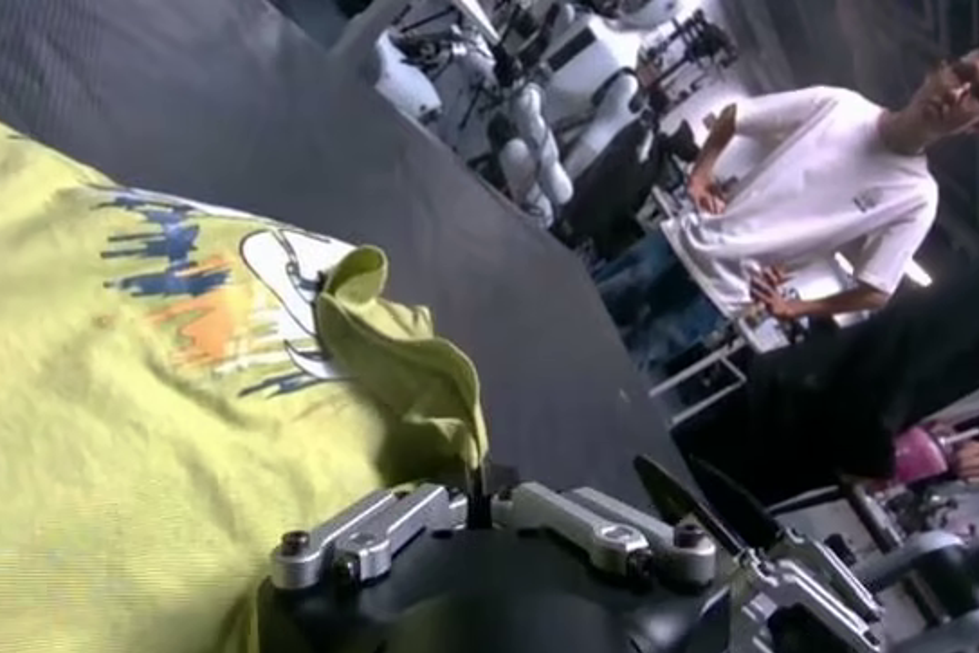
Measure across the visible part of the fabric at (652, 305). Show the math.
Actual size ≈ 34.3 cm
Endpoints: (619, 260), (686, 351)
Apparent size = √((686 − 619)² + (351 − 260)²) = 113 px
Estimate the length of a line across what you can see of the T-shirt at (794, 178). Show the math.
Actual size ≈ 48.8 cm
Endpoints: (782, 92), (807, 261)
Apparent size = √((807 − 782)² + (261 − 92)²) = 171 px
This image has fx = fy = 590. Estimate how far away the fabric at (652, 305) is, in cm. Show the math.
Distance = focal length × actual size / apparent size = 590 × 34.3 / 113 = 179.1 cm
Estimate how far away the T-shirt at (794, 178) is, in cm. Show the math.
Distance = focal length × actual size / apparent size = 590 × 48.8 / 171 = 168.4 cm
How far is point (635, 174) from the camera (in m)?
3.021
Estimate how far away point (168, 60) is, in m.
0.312
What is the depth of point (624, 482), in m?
0.492
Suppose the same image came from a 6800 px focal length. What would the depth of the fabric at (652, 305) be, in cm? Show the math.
Distance = focal length × actual size / apparent size = 6800 × 34.3 / 113 = 2064.1 cm
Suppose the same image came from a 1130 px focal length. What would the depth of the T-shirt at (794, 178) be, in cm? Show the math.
Distance = focal length × actual size / apparent size = 1130 × 48.8 / 171 = 322.5 cm
